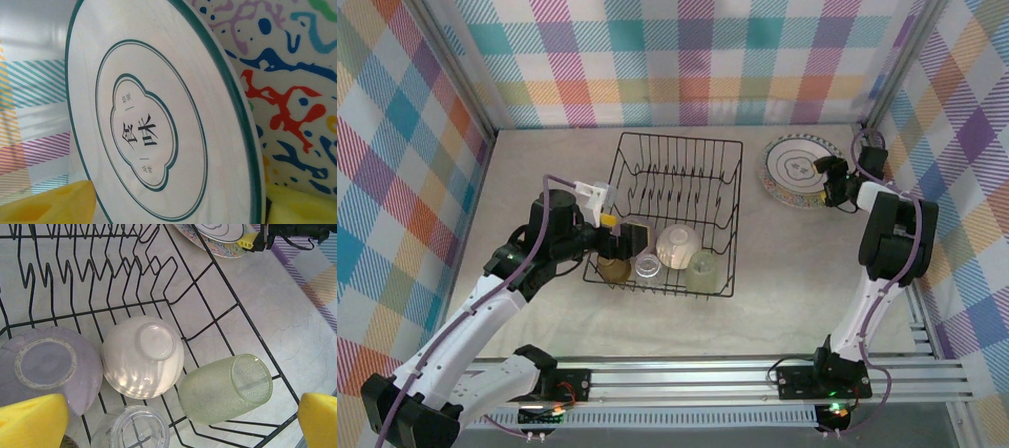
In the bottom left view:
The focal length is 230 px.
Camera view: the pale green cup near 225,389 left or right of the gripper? Right
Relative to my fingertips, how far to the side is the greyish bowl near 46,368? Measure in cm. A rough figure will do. 12cm left
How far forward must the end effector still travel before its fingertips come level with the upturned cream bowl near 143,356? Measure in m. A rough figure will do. Around 0.15m
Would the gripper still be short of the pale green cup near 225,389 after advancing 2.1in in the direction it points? Yes
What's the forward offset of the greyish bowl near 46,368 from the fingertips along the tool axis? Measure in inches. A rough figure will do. Around 4in
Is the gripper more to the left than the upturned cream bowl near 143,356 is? No
